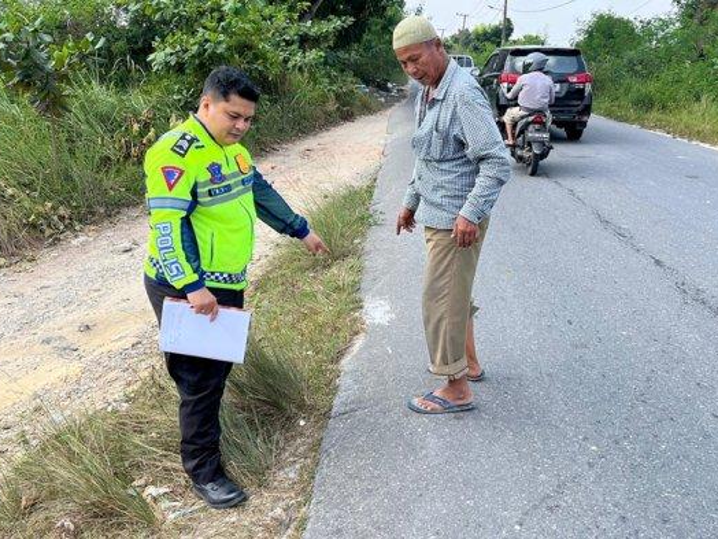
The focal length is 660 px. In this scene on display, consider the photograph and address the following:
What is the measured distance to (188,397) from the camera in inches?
99.8

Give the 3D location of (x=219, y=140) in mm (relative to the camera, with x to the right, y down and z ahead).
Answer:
(-494, -458, 2361)

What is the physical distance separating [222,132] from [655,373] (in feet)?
8.31

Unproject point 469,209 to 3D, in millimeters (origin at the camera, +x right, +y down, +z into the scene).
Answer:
(438, -239, 2617)

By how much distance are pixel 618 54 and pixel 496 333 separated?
21.5 m

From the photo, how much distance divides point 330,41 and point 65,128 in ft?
34.1

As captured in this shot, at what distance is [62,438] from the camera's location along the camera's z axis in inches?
108

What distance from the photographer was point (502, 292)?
4.68 metres

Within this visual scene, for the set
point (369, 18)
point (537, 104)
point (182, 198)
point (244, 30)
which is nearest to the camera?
point (182, 198)

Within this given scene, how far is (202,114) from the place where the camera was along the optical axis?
7.73 feet

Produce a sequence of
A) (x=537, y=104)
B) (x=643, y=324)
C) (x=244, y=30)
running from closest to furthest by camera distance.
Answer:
(x=643, y=324) → (x=537, y=104) → (x=244, y=30)

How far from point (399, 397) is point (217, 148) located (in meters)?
1.59

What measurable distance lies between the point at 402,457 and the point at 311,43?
1586cm

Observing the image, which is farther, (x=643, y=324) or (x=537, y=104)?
(x=537, y=104)

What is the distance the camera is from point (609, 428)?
2.94 meters

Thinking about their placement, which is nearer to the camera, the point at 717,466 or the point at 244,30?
the point at 717,466

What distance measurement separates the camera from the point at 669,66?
1817cm

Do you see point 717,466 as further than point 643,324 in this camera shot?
No

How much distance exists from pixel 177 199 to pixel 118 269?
175 inches

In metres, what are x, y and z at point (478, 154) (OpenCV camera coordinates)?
(0.47, -0.46, 2.61)

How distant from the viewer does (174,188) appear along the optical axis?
2.23 meters

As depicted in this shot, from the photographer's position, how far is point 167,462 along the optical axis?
275cm

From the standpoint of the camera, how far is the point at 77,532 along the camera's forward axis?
244 centimetres
